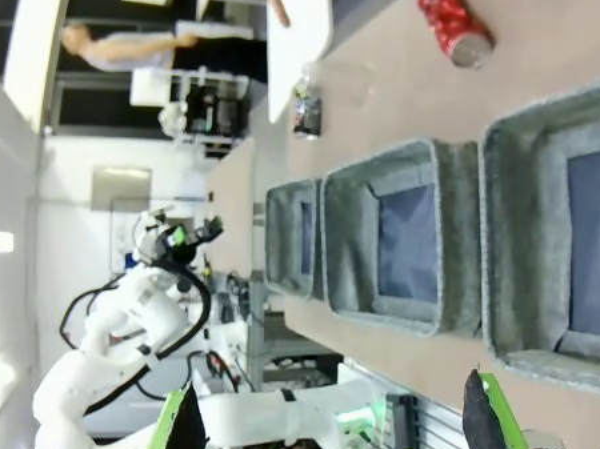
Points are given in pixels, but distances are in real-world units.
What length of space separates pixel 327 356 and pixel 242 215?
0.833m

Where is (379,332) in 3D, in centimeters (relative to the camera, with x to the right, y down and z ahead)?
(12.6, 17.0, 75.4)

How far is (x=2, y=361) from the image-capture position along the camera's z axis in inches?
147.75

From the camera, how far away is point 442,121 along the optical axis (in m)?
0.619

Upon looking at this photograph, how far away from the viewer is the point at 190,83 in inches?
197.22

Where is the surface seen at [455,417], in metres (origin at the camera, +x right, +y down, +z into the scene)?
(0.271, 0.332, 0.773)

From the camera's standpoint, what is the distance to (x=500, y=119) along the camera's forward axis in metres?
0.392

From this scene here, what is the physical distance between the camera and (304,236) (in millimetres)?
1067

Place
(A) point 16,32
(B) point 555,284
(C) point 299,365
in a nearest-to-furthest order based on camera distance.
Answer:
(B) point 555,284 → (C) point 299,365 → (A) point 16,32

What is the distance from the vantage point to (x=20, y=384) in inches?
173.40

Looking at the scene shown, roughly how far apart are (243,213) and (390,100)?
1474 mm

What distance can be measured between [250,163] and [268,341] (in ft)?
2.574

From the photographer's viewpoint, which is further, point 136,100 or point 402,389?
point 136,100

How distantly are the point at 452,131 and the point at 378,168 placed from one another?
13.3cm

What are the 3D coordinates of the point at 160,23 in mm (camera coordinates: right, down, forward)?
(-1667, -2449, 5412)

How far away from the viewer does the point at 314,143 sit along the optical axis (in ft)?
3.439

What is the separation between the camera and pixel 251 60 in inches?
132.14

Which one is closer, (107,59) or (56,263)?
(107,59)

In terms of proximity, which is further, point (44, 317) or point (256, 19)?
point (44, 317)

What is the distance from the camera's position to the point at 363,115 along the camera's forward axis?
83.8cm

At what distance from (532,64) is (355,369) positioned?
84.0cm

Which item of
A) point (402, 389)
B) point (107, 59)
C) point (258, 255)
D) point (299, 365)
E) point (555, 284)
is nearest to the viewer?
point (555, 284)

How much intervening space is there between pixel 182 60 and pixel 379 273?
2851mm
